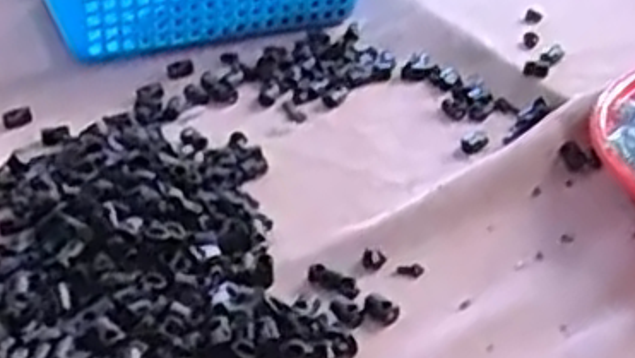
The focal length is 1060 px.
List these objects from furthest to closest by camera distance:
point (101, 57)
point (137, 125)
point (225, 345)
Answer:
1. point (101, 57)
2. point (137, 125)
3. point (225, 345)

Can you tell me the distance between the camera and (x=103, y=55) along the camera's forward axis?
87.6cm

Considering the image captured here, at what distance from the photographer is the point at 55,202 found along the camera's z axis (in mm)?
673

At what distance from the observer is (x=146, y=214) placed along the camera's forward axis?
648mm

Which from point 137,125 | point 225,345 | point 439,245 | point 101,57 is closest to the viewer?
point 225,345

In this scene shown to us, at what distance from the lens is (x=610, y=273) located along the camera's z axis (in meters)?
0.635

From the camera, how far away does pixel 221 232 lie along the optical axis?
0.654 metres

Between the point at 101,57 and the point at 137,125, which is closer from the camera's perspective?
the point at 137,125

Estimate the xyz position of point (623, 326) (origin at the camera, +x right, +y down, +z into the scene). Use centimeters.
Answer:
(17.6, 8.5, 59.7)

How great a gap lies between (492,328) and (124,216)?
22.7 centimetres

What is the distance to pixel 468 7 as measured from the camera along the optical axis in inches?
36.77

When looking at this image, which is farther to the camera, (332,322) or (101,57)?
(101,57)

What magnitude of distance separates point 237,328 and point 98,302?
0.079 metres

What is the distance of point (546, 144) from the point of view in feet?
2.412

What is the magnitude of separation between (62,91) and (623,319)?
46.4 centimetres

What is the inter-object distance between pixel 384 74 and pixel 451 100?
69mm

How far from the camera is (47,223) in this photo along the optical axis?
0.659 m

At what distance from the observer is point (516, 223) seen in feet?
2.248

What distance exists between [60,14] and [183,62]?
100 millimetres

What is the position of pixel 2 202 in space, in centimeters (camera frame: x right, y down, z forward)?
(-19.5, 1.5, 69.0)

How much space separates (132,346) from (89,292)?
5.6 centimetres

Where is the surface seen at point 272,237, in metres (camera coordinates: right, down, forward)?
(-0.027, 0.036, 0.662)

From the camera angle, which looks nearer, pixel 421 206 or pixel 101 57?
pixel 421 206
